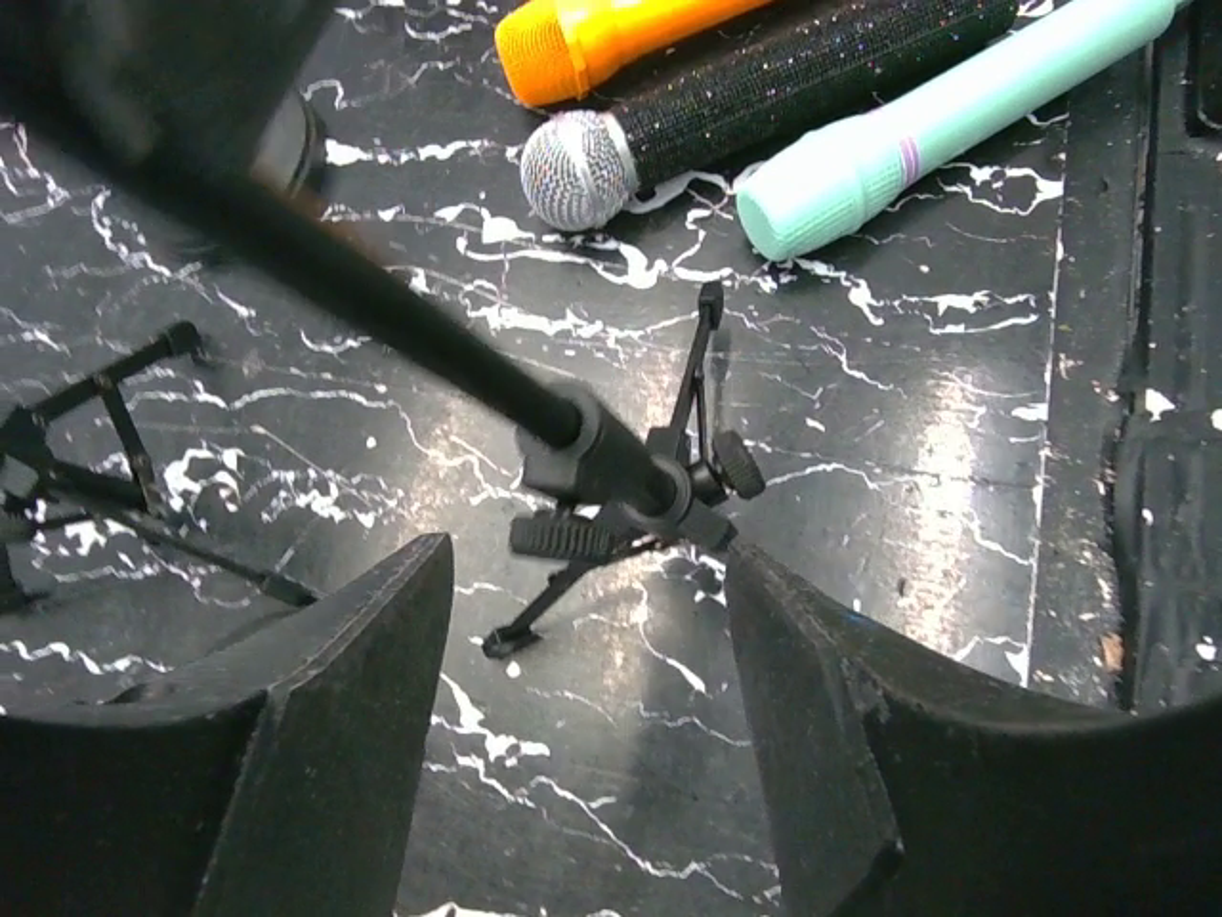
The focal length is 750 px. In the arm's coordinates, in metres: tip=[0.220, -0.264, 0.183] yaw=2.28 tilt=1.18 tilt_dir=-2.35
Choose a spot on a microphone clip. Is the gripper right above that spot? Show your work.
Microphone clip: at (587, 476)
Going straight down, the gripper lands at: (665, 629)
Gap right in the picture ≈ 0.000 m
Gap up in the picture ≈ 0.017 m
Picture right, in the arm's axes = (cos(yaw), sin(yaw)) = (cos(2.28), sin(2.28)) = (-0.651, 0.759)
Picture up, in the arm's axes = (-sin(yaw), cos(yaw)) = (-0.759, -0.651)
Move = gap right × picture right + gap up × picture up = 0.000 × (-0.651, 0.759) + 0.017 × (-0.759, -0.651) = (-0.013, -0.011) m
Goal = tip + move = (0.220, -0.264) + (-0.013, -0.011) = (0.207, -0.275) m
Distance to move = √((-0.013)² + (-0.011)²) = 0.017 m
Lined up (within 0.02 m)? 0.017 < 0.02, so yes
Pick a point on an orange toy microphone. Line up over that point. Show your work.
Orange toy microphone: at (558, 46)
Going straight down, the gripper lands at: (665, 629)
Gap right in the picture ≈ -0.040 m
Gap up in the picture ≈ 0.261 m
Picture right, in the arm's axes = (cos(yaw), sin(yaw)) = (cos(2.28), sin(2.28)) = (-0.651, 0.759)
Picture up, in the arm's axes = (-sin(yaw), cos(yaw)) = (-0.759, -0.651)
Move = gap right × picture right + gap up × picture up = -0.040 × (-0.651, 0.759) + 0.261 × (-0.759, -0.651) = (-0.172, -0.200) m
Goal = tip + move = (0.220, -0.264) + (-0.172, -0.200) = (0.048, -0.464) m
Distance to move = √((-0.172)² + (-0.200)²) = 0.264 m
Lined up already (within 0.02 m)? 0.264 ≥ 0.02, so no
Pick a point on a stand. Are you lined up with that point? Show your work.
Stand: at (35, 478)
Going straight down, the gripper lands at: (665, 629)
Gap right in the picture ≈ -0.222 m
Gap up in the picture ≈ 0.047 m
Picture right, in the arm's axes = (cos(yaw), sin(yaw)) = (cos(2.28), sin(2.28)) = (-0.651, 0.759)
Picture up, in the arm's axes = (-sin(yaw), cos(yaw)) = (-0.759, -0.651)
Move = gap right × picture right + gap up × picture up = -0.222 × (-0.651, 0.759) + 0.047 × (-0.759, -0.651) = (0.109, -0.199) m
Goal = tip + move = (0.220, -0.264) + (0.109, -0.199) = (0.329, -0.463) m
Distance to move = √(0.109² + (-0.199)²) = 0.227 m
Lined up (within 0.02 m)? 0.227 ≥ 0.02, so no
